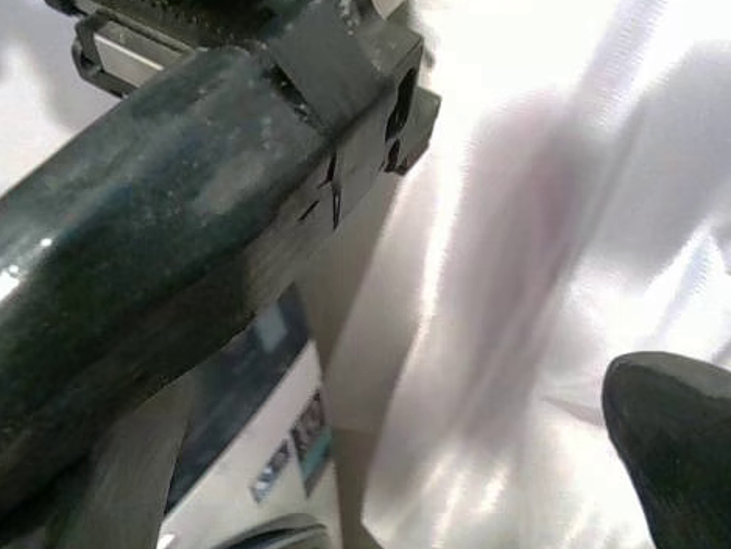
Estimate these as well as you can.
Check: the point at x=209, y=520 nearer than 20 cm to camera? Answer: no
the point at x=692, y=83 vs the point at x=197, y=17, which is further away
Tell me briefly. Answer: Probably the point at x=692, y=83.
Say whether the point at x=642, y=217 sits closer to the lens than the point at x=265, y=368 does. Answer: yes
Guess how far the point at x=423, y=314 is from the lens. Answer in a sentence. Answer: I'd estimate 42.5 cm.
